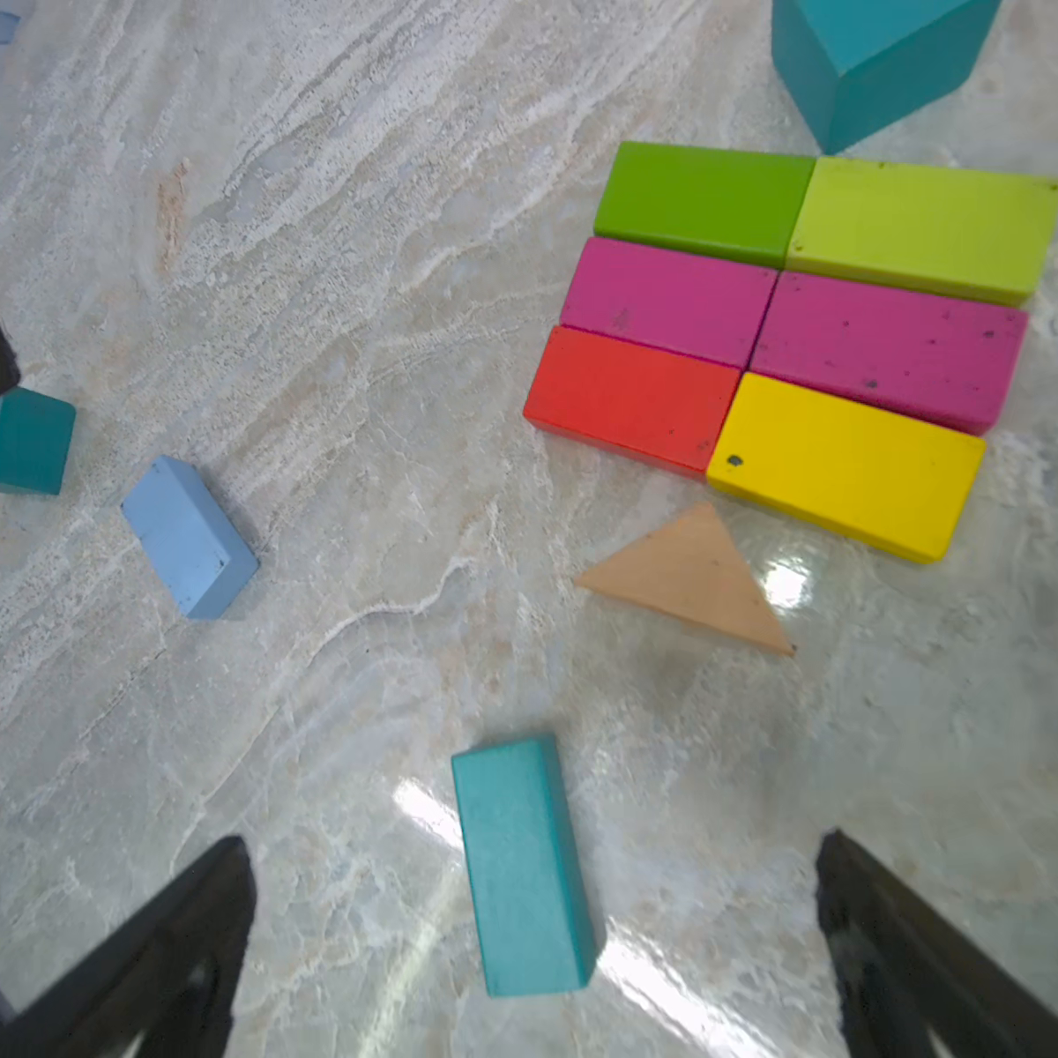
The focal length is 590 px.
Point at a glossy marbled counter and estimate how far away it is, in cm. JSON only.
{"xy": [330, 230], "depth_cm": 24.8}
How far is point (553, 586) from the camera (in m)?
0.192
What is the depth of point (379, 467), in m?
0.221
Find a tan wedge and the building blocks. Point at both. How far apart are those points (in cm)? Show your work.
Tan wedge: pixel (692, 586), depth ≈ 15.0 cm
Building blocks: pixel (779, 340), depth ≈ 16.7 cm
Gap across the image ≈ 6.9 cm
Depth gap = 16.7 − 15.0 = 1.7 cm
Total distance = √(gap across the image² + depth gap²) = √(6.9² + 1.7²) = 7.1 cm
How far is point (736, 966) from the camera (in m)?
0.159
